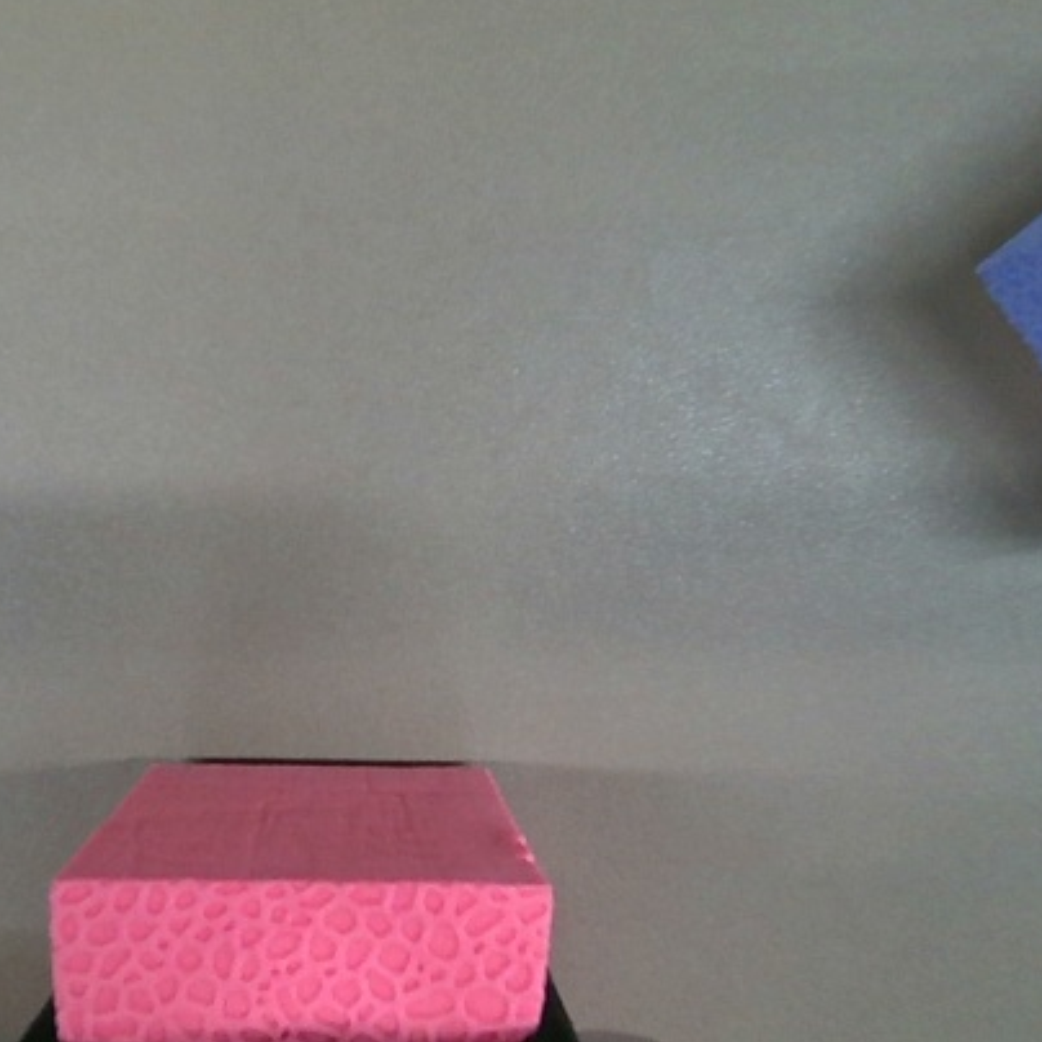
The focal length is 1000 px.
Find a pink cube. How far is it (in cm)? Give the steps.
Position in the image: (300, 955)
Edge pixels: (55, 995), (540, 995)
Apparent span = 540 - 55 = 485 px
Real span ≈ 5.8 cm
Depth = focal length * real span / apparent span = 1000 * 5.8 / 485 = 12.0 cm
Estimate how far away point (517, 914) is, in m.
0.118
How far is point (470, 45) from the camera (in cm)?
17.2
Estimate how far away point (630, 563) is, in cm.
18.2
